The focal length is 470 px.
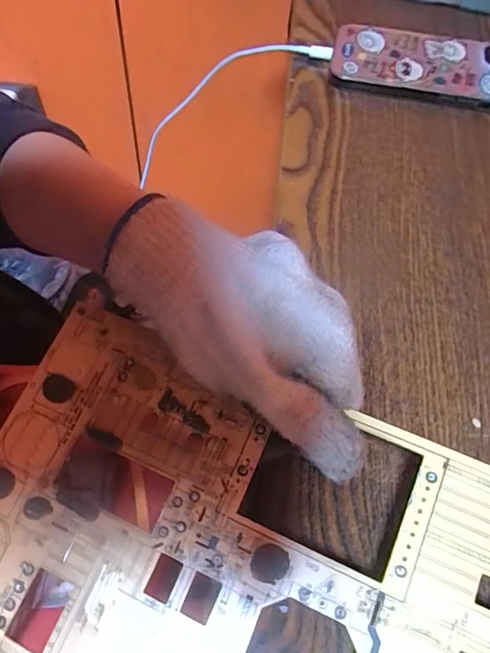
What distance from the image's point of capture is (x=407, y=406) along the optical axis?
0.801 feet

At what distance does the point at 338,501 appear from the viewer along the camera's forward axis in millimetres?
217

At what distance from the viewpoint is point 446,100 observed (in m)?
0.364

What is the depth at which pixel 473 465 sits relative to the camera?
0.650 ft

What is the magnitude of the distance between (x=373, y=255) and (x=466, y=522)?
0.160 m

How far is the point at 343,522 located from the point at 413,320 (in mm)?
121

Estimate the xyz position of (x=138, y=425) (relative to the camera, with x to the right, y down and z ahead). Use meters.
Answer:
(-0.049, 0.047, 0.208)

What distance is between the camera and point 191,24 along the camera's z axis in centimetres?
74.0

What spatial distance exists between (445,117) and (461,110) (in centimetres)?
1.3

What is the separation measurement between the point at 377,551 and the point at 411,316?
12.9cm

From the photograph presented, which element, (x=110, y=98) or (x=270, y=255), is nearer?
(x=270, y=255)

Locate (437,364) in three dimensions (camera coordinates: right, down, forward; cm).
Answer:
(10.1, 2.2, 25.7)

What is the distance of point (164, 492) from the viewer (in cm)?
19.7

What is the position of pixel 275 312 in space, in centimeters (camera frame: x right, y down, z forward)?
(1.1, -0.4, 18.4)

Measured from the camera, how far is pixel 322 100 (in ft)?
1.201

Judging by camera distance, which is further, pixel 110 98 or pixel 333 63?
pixel 110 98

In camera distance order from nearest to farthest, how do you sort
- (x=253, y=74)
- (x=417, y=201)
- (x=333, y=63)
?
(x=417, y=201), (x=333, y=63), (x=253, y=74)

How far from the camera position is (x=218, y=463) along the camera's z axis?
0.201 metres

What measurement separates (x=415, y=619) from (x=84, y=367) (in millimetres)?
177

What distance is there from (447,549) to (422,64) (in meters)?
0.333

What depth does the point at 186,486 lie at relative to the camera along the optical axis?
197 millimetres

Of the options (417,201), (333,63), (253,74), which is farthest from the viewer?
(253,74)
